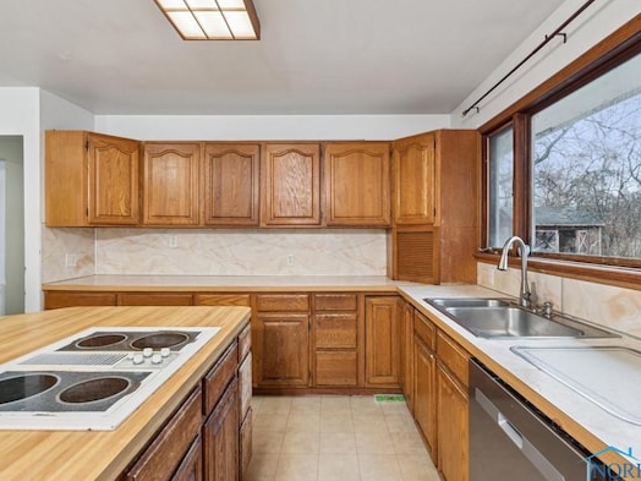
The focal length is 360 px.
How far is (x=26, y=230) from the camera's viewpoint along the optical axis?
2.95m

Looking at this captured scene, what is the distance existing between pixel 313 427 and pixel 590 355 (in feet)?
5.84

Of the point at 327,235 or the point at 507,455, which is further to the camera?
the point at 327,235

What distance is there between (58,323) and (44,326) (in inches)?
2.1

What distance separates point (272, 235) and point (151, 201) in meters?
1.12

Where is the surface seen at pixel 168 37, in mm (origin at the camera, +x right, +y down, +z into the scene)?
(-900, -1200, 2170)

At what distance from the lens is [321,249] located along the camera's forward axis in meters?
3.54

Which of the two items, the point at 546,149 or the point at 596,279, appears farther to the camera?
the point at 546,149

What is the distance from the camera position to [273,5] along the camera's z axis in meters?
1.84

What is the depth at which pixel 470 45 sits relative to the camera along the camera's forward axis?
7.34 feet

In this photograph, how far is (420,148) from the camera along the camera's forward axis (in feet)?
9.55

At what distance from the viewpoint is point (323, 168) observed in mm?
3211

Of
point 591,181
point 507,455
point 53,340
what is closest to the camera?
point 507,455

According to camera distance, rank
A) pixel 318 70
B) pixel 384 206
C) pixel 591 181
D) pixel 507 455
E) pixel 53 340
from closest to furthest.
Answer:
pixel 507 455, pixel 53 340, pixel 591 181, pixel 318 70, pixel 384 206

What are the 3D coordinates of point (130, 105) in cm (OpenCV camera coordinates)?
(-170, -121, 329)

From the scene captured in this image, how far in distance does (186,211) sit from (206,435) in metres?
2.36

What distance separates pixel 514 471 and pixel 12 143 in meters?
4.81

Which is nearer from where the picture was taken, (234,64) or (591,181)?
(591,181)

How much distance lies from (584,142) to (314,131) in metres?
2.26

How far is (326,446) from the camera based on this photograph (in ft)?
7.28

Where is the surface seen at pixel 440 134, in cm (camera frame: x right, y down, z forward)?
(93, -82, 281)

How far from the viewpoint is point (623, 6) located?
1.43 m

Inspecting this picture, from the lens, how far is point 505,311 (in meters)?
2.04
